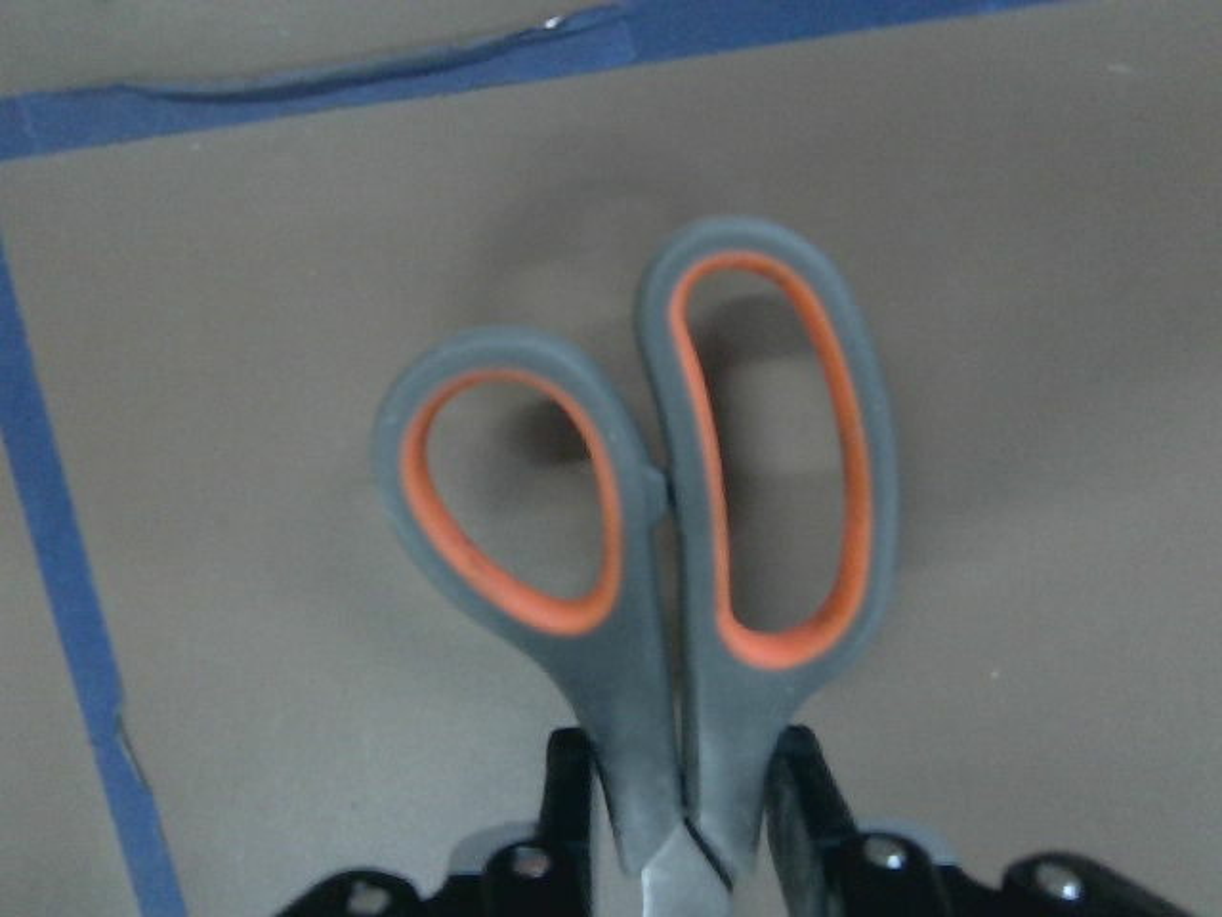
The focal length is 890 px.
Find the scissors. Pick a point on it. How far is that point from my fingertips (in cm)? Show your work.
Where the fingertips would meet: at (680, 781), depth ≈ 16.0 cm
Scissors: at (684, 807), depth ≈ 14.2 cm
Forward = object depth − fingertip depth = 14.2 − 16.0 = -1.8 cm
Right of the fingertips ≈ -0.1 cm
Down from the fingertips ≈ -0.3 cm
Total distance = √(forward² + right² + down²) = √((-1.8)² + (-0.1)² + (-0.3)²) = 1.8 cm
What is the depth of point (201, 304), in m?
0.16
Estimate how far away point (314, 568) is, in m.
0.17
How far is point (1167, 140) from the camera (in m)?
0.15
